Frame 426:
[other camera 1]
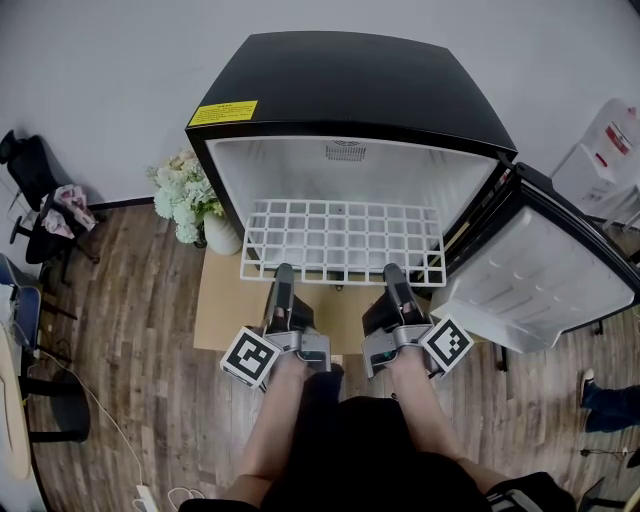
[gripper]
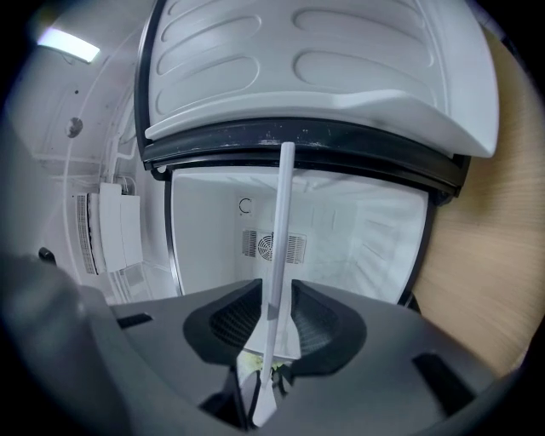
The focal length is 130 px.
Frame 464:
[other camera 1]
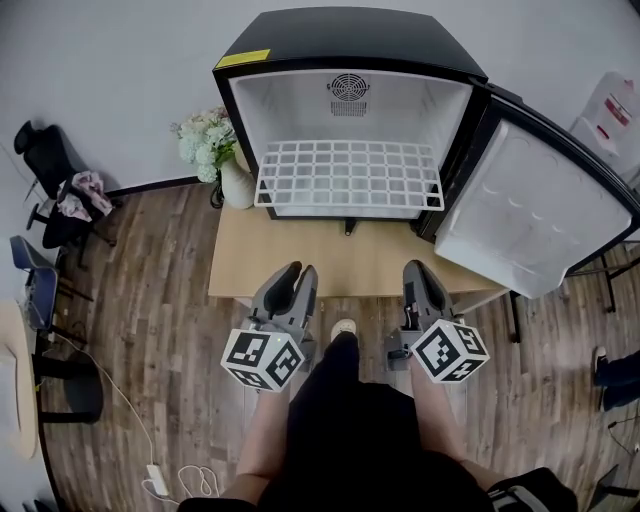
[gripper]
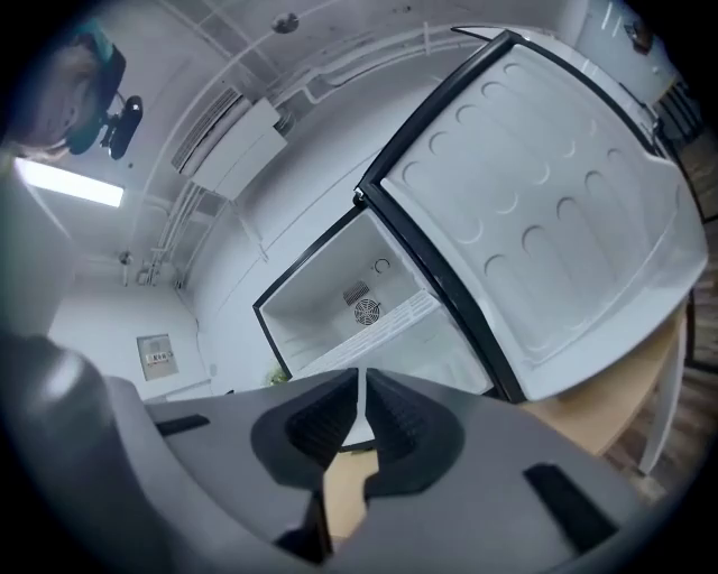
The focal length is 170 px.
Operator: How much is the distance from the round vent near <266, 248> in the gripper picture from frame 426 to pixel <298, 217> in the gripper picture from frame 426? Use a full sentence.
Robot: Measured point to point, the round vent near <266, 248> in the gripper picture from frame 426 and pixel <298, 217> in the gripper picture from frame 426 are 13.2 cm apart.
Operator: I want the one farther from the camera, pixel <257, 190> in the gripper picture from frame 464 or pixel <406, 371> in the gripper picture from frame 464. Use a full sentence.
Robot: Measured from the camera, the farther of pixel <257, 190> in the gripper picture from frame 464 and pixel <406, 371> in the gripper picture from frame 464 is pixel <257, 190> in the gripper picture from frame 464.
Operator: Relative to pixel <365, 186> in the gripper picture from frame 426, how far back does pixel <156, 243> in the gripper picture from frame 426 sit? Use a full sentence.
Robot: Seen from the camera, pixel <156, 243> in the gripper picture from frame 426 lies further off than pixel <365, 186> in the gripper picture from frame 426 by about 113.6 cm.
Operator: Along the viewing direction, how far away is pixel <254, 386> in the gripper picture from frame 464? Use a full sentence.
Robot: From where the picture was taken, pixel <254, 386> in the gripper picture from frame 464 is about 143.3 cm away.
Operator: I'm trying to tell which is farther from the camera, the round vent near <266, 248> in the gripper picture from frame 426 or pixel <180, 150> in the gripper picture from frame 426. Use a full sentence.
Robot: In terms of distance to the camera, between the round vent near <266, 248> in the gripper picture from frame 426 and pixel <180, 150> in the gripper picture from frame 426 the larger belongs to the round vent near <266, 248> in the gripper picture from frame 426.
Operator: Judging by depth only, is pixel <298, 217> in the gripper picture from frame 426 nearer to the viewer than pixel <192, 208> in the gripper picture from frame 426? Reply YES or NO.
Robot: NO
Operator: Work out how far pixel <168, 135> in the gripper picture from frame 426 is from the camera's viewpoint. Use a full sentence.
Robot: The camera is separated from pixel <168, 135> in the gripper picture from frame 426 by 10.9 cm.
